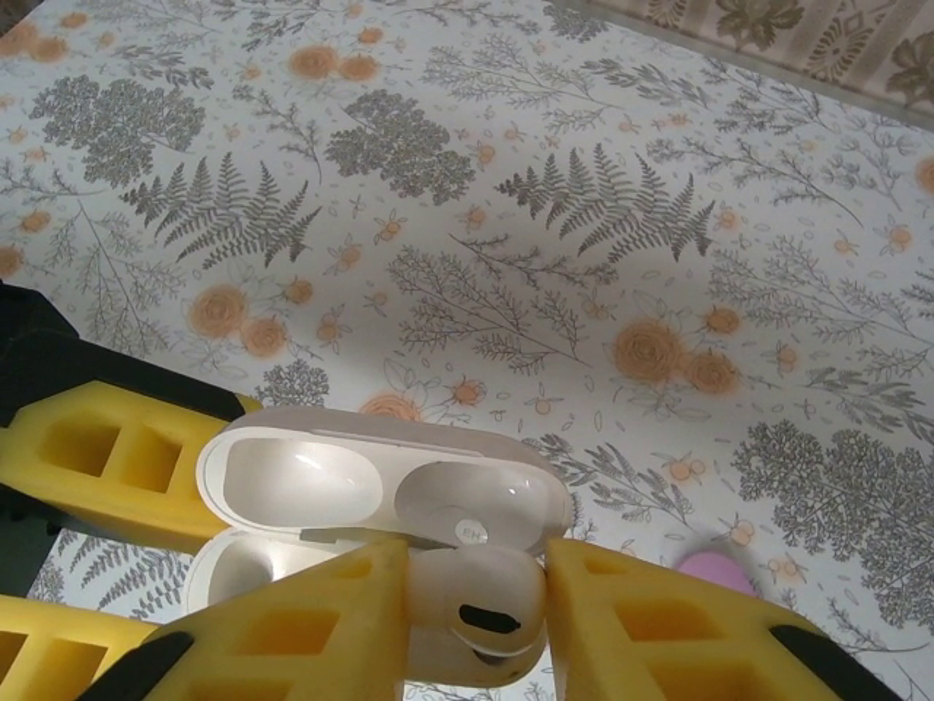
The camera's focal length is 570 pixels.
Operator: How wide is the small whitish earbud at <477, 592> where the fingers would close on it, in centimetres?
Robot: It measures about 2.0 cm.
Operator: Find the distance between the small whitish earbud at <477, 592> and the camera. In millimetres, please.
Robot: It's roughly 82 mm from the lens.
